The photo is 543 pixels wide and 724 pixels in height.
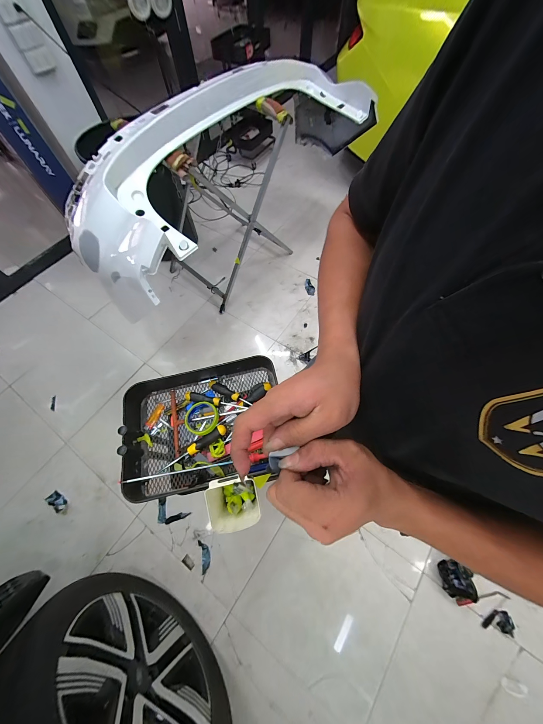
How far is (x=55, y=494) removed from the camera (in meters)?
1.269

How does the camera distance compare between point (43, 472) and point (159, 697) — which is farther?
point (43, 472)

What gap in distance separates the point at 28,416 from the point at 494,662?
2688 millimetres

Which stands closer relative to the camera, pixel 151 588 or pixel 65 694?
pixel 65 694

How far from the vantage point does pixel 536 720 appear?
91.7 cm

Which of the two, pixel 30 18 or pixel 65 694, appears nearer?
pixel 65 694

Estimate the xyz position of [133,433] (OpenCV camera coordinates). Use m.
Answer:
(-0.378, 0.197, 0.678)

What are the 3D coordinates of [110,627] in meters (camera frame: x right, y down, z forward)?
(-0.519, 0.855, 0.795)

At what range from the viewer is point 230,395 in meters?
0.716

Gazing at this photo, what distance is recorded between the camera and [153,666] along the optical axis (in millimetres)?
785

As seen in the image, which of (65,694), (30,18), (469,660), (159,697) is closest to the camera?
(65,694)

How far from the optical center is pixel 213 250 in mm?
1982

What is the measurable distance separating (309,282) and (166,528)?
1.682 metres

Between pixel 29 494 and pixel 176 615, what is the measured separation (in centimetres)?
94.3

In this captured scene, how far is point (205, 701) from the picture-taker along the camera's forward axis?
782 millimetres

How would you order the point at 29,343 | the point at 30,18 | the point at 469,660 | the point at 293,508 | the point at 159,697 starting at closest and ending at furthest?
the point at 293,508 < the point at 159,697 < the point at 469,660 < the point at 30,18 < the point at 29,343

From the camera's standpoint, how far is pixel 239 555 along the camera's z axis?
115.3 cm

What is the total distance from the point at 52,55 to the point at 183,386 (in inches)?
81.87

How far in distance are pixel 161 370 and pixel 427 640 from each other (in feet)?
5.775

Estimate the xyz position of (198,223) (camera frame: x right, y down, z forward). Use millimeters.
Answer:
(-629, -1189, 2122)

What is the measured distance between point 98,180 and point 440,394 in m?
1.380

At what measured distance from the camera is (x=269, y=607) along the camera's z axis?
3.522 feet

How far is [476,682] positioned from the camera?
94.2 centimetres
